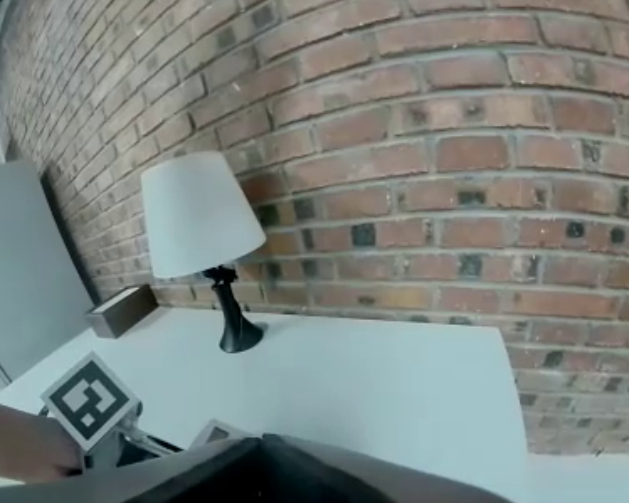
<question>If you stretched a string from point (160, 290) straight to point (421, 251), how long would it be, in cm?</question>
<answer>Straight line: 75.0 centimeters.</answer>
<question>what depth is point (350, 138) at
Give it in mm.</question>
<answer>408 millimeters from the camera.</answer>
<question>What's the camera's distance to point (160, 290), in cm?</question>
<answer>Somewhere near 72.6 centimeters.</answer>
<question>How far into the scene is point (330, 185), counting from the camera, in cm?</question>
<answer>Close to 44.6 centimeters.</answer>
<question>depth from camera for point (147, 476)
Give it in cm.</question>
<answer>Point (147, 476) sits about 4.3 centimeters away.</answer>
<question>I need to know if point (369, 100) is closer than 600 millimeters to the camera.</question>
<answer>yes</answer>
